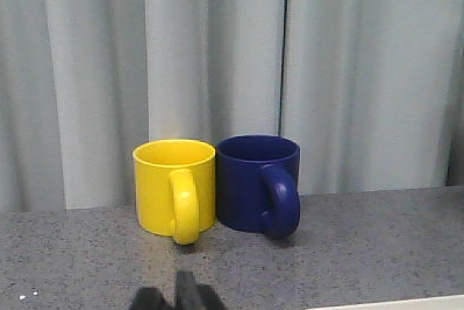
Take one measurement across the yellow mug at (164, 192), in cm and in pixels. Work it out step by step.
Real size ≈ 8.3 cm
Opposite edges: (136, 192), (214, 192)
Size in pixels = 214 - 136 = 78 px
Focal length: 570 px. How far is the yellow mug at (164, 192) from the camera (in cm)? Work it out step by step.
Depth = focal length · real size / size in pixels = 570 · 8.3 / 78 = 60.7 cm
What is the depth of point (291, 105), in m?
0.638
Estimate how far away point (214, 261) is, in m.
0.551
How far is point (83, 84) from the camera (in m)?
0.626
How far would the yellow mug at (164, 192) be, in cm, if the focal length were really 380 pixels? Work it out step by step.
Depth = focal length · real size / size in pixels = 380 · 8.3 / 78 = 40.4 cm
